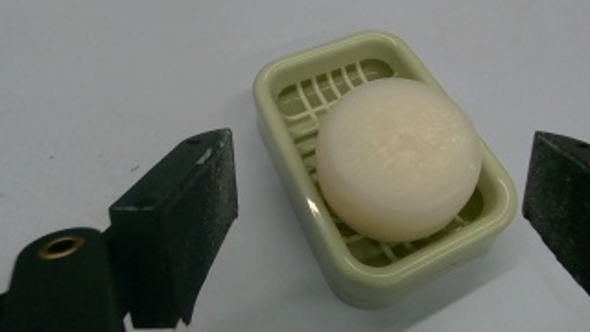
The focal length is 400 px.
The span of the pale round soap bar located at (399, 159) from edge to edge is 6 centimeters.
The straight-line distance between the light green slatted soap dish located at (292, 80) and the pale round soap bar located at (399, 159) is 8 centimeters.
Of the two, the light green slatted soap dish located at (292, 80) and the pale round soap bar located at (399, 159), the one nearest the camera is the pale round soap bar.
